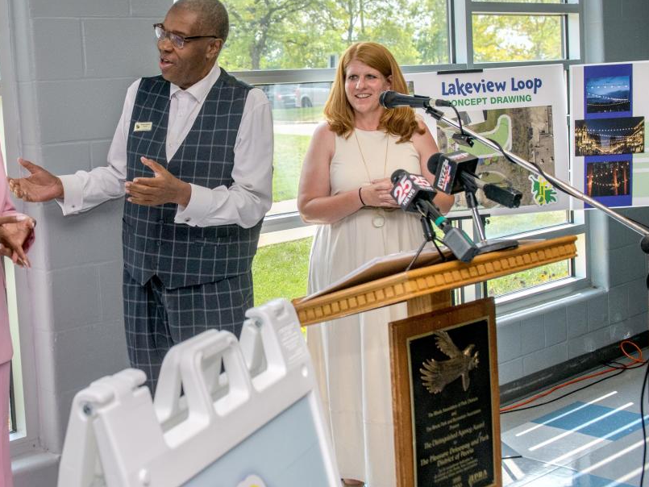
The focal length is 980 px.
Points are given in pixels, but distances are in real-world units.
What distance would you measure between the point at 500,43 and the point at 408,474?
3313mm

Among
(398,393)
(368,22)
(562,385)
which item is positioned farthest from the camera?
(562,385)

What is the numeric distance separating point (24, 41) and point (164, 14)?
0.49 m

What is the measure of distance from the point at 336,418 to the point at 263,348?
1.86m

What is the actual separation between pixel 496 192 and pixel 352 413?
1304 millimetres

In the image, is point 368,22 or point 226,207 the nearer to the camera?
point 226,207

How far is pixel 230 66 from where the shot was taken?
359 cm

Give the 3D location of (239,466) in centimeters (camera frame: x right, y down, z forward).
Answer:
(-10, 27, 117)

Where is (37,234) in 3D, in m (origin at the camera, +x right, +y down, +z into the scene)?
(-0.86, -0.03, 2.88)

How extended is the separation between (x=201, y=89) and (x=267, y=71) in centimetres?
101

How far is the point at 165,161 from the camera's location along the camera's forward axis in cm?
270

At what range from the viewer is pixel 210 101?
107 inches

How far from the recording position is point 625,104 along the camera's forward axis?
4.24m

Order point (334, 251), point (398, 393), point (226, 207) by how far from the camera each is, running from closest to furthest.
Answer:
point (398, 393)
point (226, 207)
point (334, 251)

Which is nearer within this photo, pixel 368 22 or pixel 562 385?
pixel 368 22

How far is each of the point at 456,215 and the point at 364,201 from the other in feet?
3.16

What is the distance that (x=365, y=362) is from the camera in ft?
10.1

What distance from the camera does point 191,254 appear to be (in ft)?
8.86

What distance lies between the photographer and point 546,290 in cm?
511

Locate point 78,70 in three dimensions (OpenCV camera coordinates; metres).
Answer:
(-0.74, -0.52, 2.91)

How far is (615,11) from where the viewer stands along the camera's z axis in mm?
5352

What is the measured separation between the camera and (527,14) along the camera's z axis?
16.5 feet
